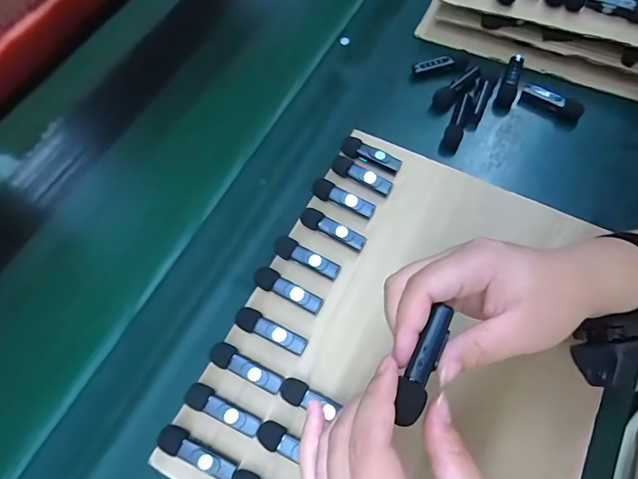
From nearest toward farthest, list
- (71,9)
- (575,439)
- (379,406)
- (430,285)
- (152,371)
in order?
1. (379,406)
2. (430,285)
3. (575,439)
4. (152,371)
5. (71,9)

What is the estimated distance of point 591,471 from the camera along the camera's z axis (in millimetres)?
298

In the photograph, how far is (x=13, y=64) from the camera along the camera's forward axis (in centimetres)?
52.1

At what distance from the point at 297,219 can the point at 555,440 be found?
0.286 meters

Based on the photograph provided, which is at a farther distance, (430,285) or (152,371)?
(152,371)

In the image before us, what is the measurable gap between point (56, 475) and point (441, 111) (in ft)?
1.576

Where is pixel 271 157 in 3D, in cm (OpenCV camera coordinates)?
(-5.0, -8.7, 43.5)

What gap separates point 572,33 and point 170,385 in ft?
1.675

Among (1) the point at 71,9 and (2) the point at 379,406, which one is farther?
(1) the point at 71,9

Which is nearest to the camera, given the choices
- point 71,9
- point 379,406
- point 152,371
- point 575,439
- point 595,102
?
point 379,406

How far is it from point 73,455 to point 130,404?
0.056m

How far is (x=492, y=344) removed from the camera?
203 mm

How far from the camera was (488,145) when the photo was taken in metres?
0.410

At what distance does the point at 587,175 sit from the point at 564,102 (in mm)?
79

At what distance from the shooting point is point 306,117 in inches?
17.59

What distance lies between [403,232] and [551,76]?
10.05 inches

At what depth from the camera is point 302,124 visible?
0.444 m

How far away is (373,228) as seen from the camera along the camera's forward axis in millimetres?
380

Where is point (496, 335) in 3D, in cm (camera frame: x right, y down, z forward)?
(9.3, 5.0, 20.4)

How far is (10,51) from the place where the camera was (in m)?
0.512

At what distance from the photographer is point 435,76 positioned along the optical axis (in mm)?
441

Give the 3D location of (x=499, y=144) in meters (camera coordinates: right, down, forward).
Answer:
(0.188, -0.099, 0.407)

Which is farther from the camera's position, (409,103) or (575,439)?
(409,103)
